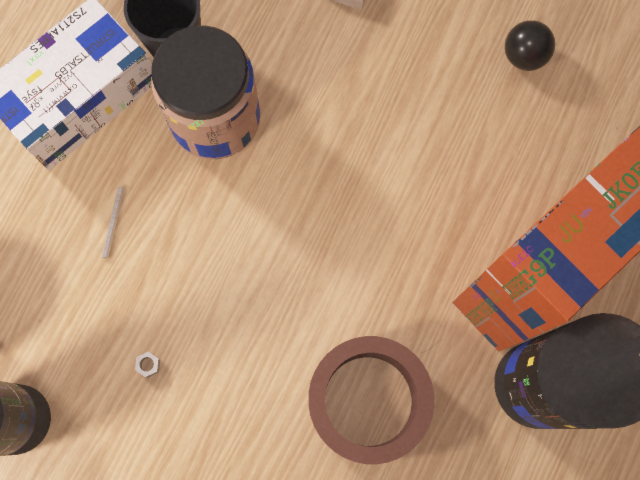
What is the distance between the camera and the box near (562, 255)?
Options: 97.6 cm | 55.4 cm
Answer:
55.4 cm
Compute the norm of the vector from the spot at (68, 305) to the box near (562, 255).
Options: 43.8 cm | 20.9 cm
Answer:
43.8 cm
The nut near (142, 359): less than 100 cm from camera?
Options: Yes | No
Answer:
Yes
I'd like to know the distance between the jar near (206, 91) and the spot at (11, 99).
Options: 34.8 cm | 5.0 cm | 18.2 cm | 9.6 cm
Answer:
18.2 cm
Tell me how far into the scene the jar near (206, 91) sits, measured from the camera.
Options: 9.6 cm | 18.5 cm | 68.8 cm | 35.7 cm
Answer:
68.8 cm
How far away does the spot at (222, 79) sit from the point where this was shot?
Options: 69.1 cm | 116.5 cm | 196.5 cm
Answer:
69.1 cm
